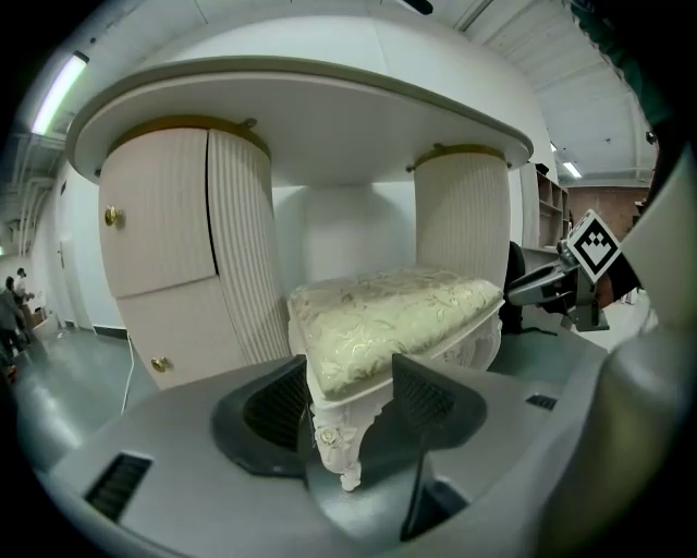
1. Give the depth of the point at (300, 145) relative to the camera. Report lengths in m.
0.296 m
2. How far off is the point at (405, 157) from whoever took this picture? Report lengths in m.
0.379 m
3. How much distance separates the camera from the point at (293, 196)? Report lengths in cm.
64.2 cm
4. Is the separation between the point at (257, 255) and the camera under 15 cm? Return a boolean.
false
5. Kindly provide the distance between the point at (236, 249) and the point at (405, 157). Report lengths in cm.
46.1 cm
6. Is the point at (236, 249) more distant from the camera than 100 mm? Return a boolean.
true
